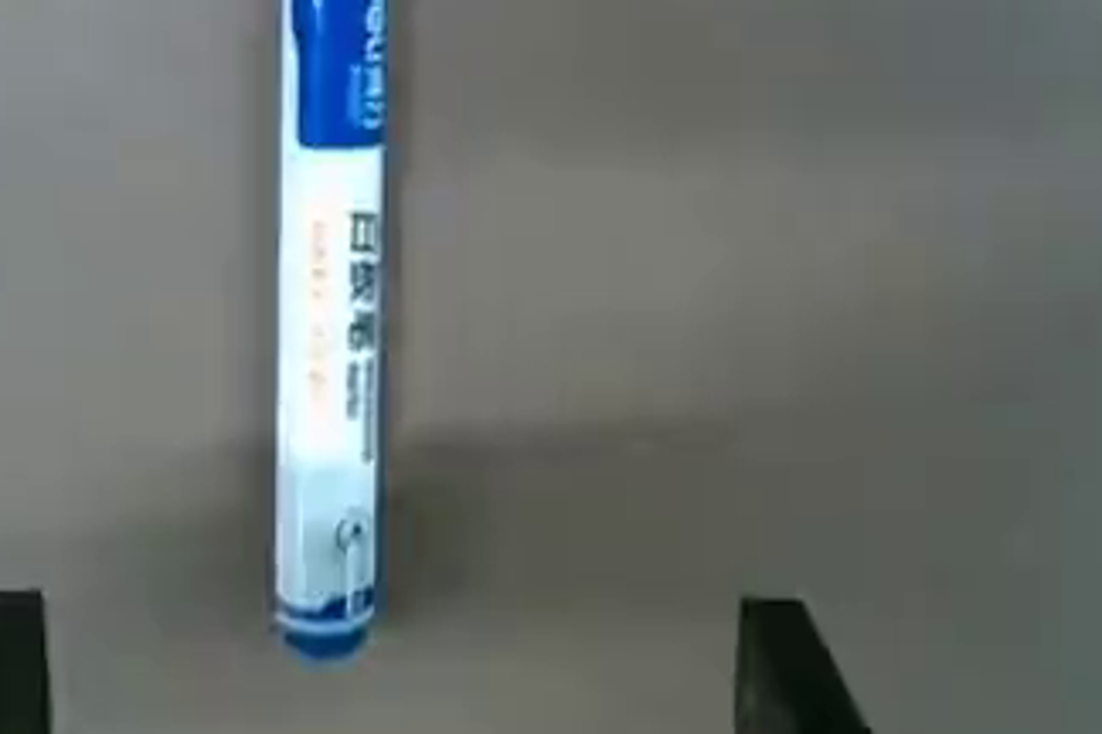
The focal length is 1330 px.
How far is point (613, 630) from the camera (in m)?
0.211
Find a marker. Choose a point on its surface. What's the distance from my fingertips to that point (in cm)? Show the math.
Where the fingertips would meet: pixel (398, 630), depth ≈ 15.6 cm
Marker: pixel (331, 259), depth ≈ 19.4 cm
Forward = object depth − fingertip depth = 19.4 − 15.6 = 3.8 cm
Right of the fingertips ≈ -1.2 cm
Down from the fingertips ≈ -4.2 cm
Distance = √(forward² + right² + down²) = √(3.8² + (-1.2)² + (-4.2)²) = 5.8 cm
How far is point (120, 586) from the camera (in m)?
0.208
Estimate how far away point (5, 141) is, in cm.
19.7
